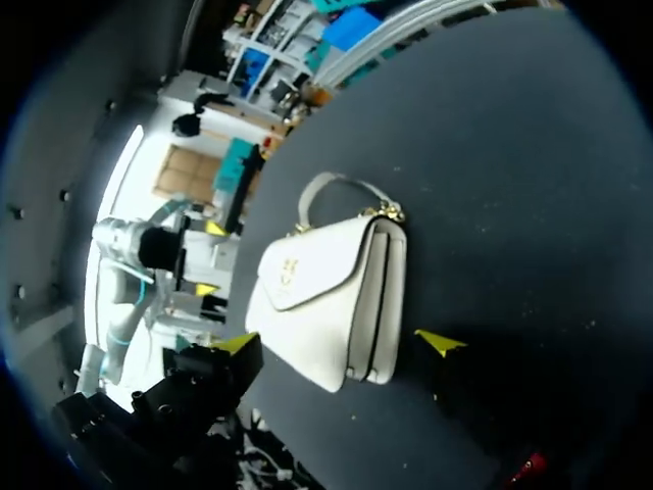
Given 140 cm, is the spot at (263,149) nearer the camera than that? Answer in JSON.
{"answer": false}
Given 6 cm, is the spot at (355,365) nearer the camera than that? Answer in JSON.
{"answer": false}
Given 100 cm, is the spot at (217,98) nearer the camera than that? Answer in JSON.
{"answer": false}
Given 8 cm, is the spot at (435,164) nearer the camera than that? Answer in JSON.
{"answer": false}
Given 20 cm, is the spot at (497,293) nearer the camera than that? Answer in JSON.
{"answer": true}
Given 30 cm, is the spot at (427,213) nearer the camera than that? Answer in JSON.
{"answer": true}
